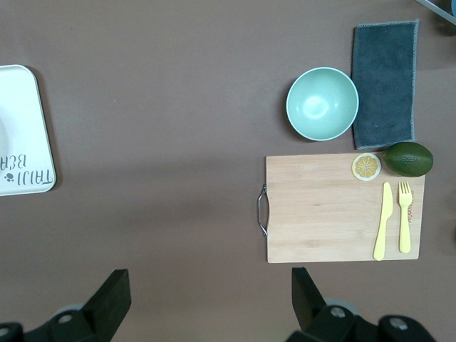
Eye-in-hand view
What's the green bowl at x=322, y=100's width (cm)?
About 13.4cm
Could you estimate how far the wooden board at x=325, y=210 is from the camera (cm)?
About 58.5cm
